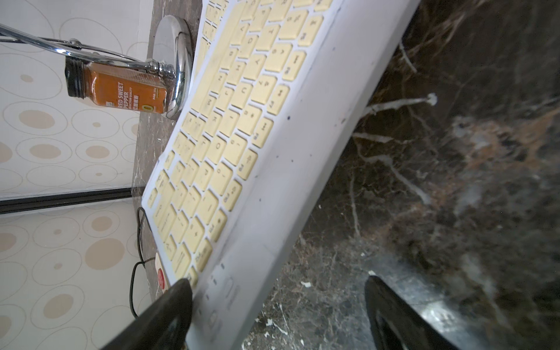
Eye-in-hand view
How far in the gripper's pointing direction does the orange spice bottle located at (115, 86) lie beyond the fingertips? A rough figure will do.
Roughly 0.21 metres
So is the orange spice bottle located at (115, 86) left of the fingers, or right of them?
Left
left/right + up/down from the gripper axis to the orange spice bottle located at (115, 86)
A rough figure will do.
Left: 0.22 metres, up: 0.07 metres
